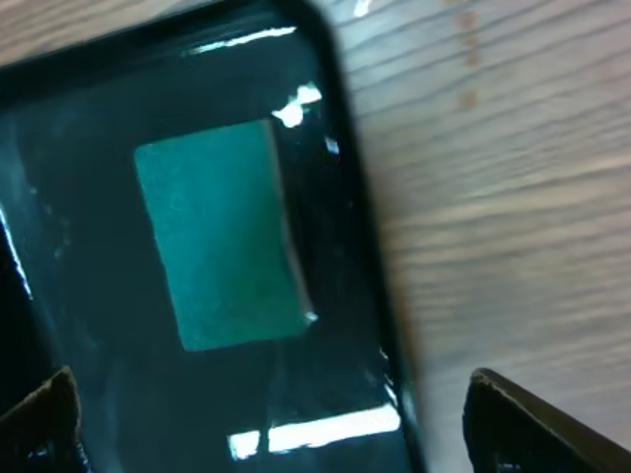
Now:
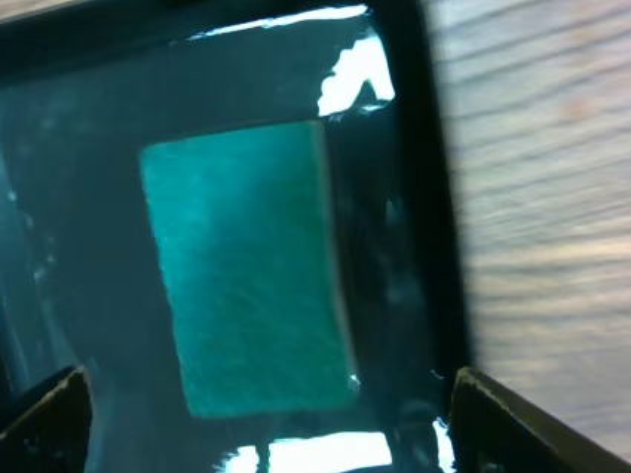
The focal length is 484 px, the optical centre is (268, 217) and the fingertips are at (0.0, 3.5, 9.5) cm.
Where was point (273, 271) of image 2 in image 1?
[238, 233]
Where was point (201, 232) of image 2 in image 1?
[182, 207]
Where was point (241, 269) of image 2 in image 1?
[214, 233]
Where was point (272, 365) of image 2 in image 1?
[243, 306]
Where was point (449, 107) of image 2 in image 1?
[369, 104]
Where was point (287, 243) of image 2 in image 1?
[247, 214]
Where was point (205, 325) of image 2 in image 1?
[190, 277]
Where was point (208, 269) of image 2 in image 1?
[190, 235]
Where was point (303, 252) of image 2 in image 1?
[259, 220]
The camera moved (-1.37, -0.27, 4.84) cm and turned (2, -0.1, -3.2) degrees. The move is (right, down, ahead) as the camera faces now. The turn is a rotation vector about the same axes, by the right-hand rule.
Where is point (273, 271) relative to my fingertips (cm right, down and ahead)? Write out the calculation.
Same point in image 1: (238, 233)
Lens distortion: small
With the camera's turn undone = (238, 233) rotated by (-2, 0.1, 3.2) degrees = (237, 248)
Shift in x = 237 - 273 = -36 px
Pixels from centre = 237 - 268 = -31 px
Depth = (focal length * move right - pixels from centre * move ahead) / shift = (484 * (-1.37) - (-31) * 4.84) / (-36) = (-663.08 - (-150.04)) / (-36) = -513.04 / (-36) = 14.3 cm
Right of the camera = (x - centre x) * depth / focal length = (273 - 268) * 14.3 / 484 = 0.1 cm
Down from the camera = (y - centre y) * depth / focal length = (271 - 217) * 14.3 / 484 = 1.6 cm
Offset = (right, down, depth) - fingertips = (0.1, 1.6, 14.3) - (0.0, 3.5, 9.5) = (0.1, -1.9, 4.8) cm
Between the fingers? no
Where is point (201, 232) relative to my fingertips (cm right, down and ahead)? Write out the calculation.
Same point in image 1: (182, 207)
Lens distortion: small
With the camera's turn undone = (182, 207) rotated by (-2, 0.1, 3.2) degrees = (183, 219)
Shift in x = 183 - 201 = -18 px
Pixels from centre = 183 - 268 = -85 px
Depth = (focal length * move right - pixels from centre * move ahead) / shift = (484 * (-1.37) - (-85) * 4.84) / (-18) = (-663.08 - (-411.4)) / (-18) = -251.68 / (-18) = 14.0 cm
Right of the camera = (x - centre x) * depth / focal length = (201 - 268) * 14.0 / 484 = -1.9 cm
Down from the camera = (y - centre y) * depth / focal length = (232 - 217) * 14.0 / 484 = 0.4 cm
Offset = (right, down, depth) - fingertips = (-1.9, 0.4, 14.0) - (0.0, 3.5, 9.5) = (-1.9, -3.1, 4.5) cm
Between the fingers? no
